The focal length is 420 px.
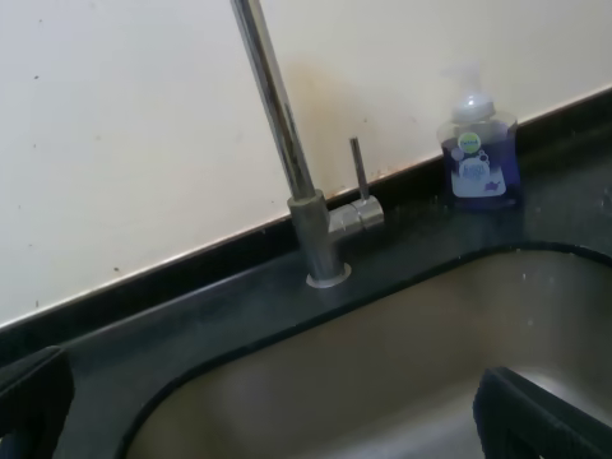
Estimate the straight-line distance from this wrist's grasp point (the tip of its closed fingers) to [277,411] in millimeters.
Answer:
366

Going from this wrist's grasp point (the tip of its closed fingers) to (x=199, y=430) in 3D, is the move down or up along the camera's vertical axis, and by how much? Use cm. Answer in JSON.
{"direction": "down", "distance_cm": 15.8}

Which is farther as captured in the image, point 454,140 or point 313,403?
point 454,140

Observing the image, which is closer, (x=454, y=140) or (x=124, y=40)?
(x=124, y=40)

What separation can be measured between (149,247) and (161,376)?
164 millimetres

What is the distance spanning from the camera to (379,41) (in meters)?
0.50

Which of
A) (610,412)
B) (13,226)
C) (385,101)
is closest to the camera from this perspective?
(610,412)

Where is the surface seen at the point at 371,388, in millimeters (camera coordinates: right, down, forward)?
(70, 171, 454)

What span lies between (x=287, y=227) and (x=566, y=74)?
0.43 meters

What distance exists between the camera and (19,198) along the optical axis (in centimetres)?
43.2

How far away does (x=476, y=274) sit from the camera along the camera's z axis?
0.44 meters

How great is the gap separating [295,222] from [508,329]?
259 millimetres

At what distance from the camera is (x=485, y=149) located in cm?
47.5

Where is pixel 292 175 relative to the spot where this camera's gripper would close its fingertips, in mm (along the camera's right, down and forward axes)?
(-6, -88, 310)

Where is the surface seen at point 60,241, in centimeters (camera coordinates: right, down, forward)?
(-28.2, 1.4, 45.8)

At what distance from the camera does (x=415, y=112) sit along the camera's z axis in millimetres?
540

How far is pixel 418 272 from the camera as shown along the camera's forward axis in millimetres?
427

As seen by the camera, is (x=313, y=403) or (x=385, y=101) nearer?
(x=313, y=403)

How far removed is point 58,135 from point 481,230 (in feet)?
1.53

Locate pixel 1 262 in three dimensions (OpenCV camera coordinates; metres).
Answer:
(-0.346, 0.037, 0.446)

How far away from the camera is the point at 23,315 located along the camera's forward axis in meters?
0.47

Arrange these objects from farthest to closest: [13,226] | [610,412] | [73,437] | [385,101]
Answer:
[385,101] → [13,226] → [610,412] → [73,437]

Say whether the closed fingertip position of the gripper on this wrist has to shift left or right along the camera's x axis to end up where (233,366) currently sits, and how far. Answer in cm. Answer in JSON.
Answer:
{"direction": "left", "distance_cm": 6.3}

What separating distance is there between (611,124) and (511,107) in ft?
0.49

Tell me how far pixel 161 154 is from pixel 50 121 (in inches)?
4.62

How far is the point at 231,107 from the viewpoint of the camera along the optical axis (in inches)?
18.41

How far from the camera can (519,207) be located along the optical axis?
48.5 cm
